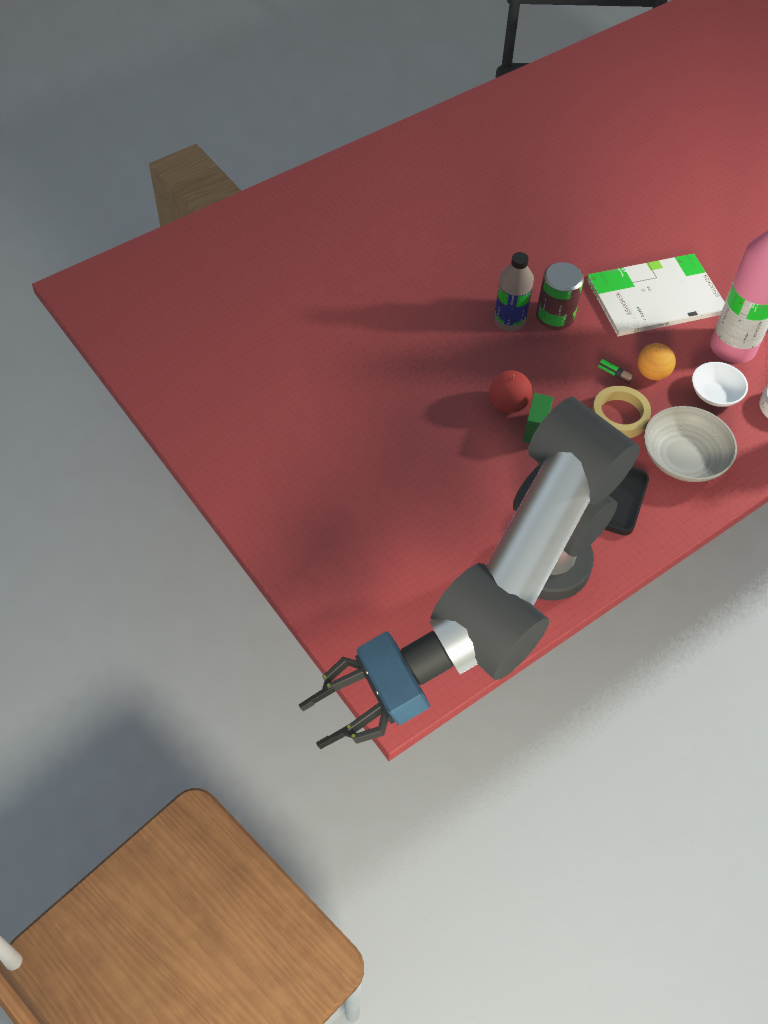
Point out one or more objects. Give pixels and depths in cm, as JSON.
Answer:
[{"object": "box", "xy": [537, 414], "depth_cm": 193.2}, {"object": "can", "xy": [559, 295], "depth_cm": 204.6}]

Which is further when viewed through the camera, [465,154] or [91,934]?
[465,154]

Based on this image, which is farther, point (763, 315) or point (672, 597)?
point (672, 597)

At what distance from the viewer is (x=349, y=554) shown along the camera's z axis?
1.835 metres

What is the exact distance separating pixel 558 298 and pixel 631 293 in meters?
0.198

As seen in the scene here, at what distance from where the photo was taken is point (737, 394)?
2.032 meters

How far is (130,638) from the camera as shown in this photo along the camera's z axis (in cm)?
260.1

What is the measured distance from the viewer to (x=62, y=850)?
232.4 cm

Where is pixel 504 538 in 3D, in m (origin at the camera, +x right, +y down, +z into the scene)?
(0.163, 0.036, 1.511)

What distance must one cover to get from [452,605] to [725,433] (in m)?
0.760

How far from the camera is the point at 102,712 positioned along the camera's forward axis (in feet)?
8.192

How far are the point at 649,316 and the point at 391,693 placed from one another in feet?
3.422

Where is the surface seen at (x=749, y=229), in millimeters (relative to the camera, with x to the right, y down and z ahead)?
(750, -580, 2295)

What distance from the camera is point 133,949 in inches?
70.21

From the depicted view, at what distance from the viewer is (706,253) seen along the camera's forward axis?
2.252 meters

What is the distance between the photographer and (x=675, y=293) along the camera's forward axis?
2.169 metres

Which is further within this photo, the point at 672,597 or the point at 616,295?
the point at 672,597

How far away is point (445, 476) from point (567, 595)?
0.304 metres
